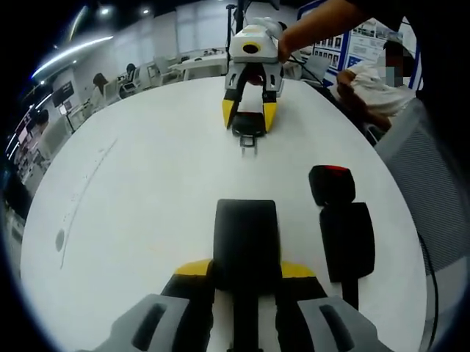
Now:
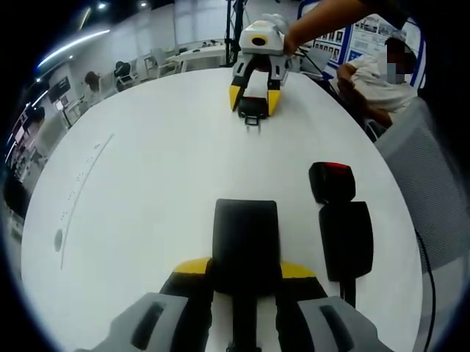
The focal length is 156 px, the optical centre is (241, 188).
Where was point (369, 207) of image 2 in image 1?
[369, 208]
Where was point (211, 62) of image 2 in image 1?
[213, 71]
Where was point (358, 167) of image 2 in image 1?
[358, 170]
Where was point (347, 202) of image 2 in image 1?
[347, 203]
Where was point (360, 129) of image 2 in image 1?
[360, 134]
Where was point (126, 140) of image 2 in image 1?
[130, 145]
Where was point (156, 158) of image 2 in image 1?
[159, 163]
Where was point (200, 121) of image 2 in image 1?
[202, 128]
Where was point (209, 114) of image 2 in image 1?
[211, 121]
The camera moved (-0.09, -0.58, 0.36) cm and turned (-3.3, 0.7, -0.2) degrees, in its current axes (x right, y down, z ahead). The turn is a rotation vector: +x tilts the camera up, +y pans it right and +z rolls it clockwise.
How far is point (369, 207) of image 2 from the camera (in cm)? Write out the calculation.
In image 1: (369, 208)
Lens distortion: too large to triangulate
Estimated depth ≈ 15.5 cm
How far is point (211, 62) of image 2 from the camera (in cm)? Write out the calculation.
In image 1: (213, 71)
Lens distortion: too large to triangulate
Estimated depth ≈ 211.1 cm
